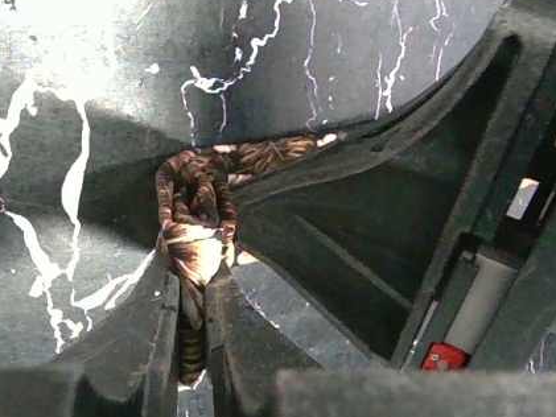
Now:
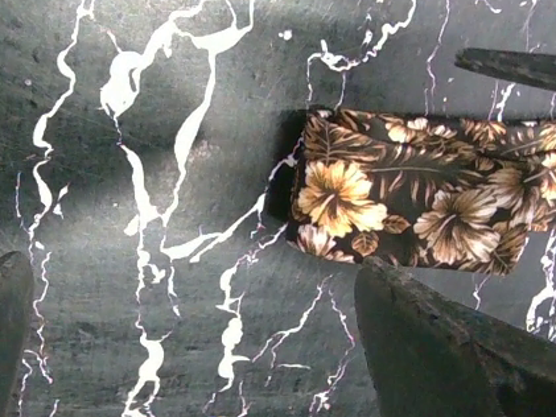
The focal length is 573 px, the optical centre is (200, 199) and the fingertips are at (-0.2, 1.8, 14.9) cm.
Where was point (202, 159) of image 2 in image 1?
[94, 206]
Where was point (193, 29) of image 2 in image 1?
[54, 83]
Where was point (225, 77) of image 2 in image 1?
[98, 122]
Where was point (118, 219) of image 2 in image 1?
[20, 284]
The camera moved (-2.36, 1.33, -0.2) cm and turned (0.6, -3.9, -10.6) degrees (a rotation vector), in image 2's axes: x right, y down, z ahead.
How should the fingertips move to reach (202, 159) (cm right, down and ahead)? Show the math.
In image 1: (94, 206)
Lens distortion: small
Without the rotation = (94, 206) rotated by (-0.6, 3.9, 10.6) degrees = (134, 196)
Parallax in x = 134 − 202 = -68 px
Pixels from centre = 134 − 200 = -66 px
Depth = (focal length × move right − pixels from centre × move ahead) / parallax = (573 × (-2.36) − (-66) × (-0.2)) / (-68) = (-1352.28 − 13.2) / (-68) = -1365.48 / (-68) = 20.1 cm
Right of the camera = (x − centre x) × depth / focal length = (202 − 200) × 20.1 / 573 = 0.1 cm
Down from the camera = (y − centre y) × depth / focal length = (159 − 199) × 20.1 / 573 = -1.4 cm
From the fingertips = (right, down, depth) − fingertips = (0.1, -1.4, 20.1) − (-0.2, 1.8, 14.9) = (0.3, -3.2, 5.2) cm
Between the fingers? no
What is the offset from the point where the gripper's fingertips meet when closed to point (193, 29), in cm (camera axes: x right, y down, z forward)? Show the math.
In image 1: (54, 83)
Lens distortion: small
Without the rotation = (54, 83) rotated by (-0.6, 3.9, 10.6) degrees = (118, 70)
Parallax in x = 118 − 193 = -75 px
Pixels from centre = 118 − 200 = -82 px
Depth = (focal length × move right − pixels from centre × move ahead) / parallax = (573 × (-2.36) − (-82) × (-0.2)) / (-75) = (-1352.28 − 16.4) / (-75) = -1368.68 / (-75) = 18.2 cm
Right of the camera = (x − centre x) × depth / focal length = (193 − 200) × 18.2 / 573 = -0.2 cm
Down from the camera = (y − centre y) × depth / focal length = (29 − 199) × 18.2 / 573 = -5.4 cm
From the fingertips = (right, down, depth) − fingertips = (-0.2, -5.4, 18.2) − (-0.2, 1.8, 14.9) = (0.0, -7.2, 3.3) cm
Between the fingers? no
